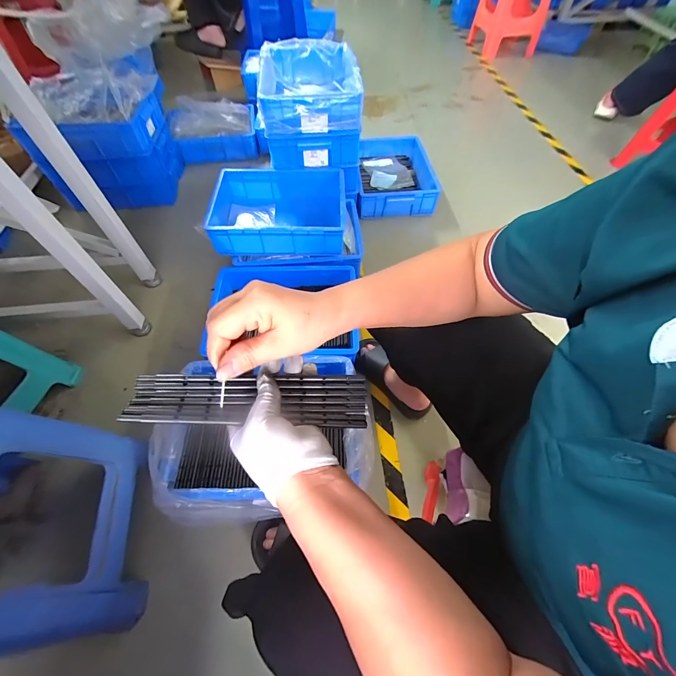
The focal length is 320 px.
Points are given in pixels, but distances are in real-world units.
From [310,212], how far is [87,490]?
3.335ft

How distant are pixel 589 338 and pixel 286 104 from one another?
1.056 m

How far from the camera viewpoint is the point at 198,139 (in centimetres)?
148.8

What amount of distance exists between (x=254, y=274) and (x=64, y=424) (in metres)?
0.592

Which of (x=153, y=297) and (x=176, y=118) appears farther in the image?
(x=176, y=118)

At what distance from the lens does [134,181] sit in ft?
4.209

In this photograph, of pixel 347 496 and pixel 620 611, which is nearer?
pixel 620 611

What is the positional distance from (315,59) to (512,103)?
48.42 inches

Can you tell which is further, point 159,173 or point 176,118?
point 176,118

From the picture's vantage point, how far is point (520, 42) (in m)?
1.964

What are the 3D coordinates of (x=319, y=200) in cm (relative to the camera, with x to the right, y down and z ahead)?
(-6.5, -47.8, 109.8)

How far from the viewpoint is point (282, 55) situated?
1.200 metres

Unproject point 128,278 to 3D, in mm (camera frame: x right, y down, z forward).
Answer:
(-685, -196, 1036)

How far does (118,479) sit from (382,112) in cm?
206.4

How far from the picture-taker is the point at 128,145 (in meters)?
1.170

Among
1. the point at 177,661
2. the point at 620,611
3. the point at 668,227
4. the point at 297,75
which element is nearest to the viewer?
the point at 620,611

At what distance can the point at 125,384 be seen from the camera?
2.859 ft

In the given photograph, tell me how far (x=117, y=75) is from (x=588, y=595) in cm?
172.1

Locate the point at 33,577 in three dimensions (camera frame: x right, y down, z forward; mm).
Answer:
(-621, 488, 647)

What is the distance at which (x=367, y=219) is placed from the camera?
1.230m

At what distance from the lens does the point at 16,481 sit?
0.751 metres

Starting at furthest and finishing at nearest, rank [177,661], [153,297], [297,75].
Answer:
[297,75], [153,297], [177,661]

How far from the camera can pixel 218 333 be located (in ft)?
0.830
